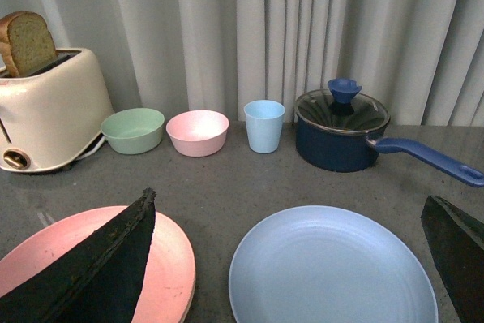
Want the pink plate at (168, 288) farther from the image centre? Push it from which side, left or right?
right
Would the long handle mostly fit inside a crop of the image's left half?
no
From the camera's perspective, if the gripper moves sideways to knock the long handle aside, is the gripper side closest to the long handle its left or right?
right
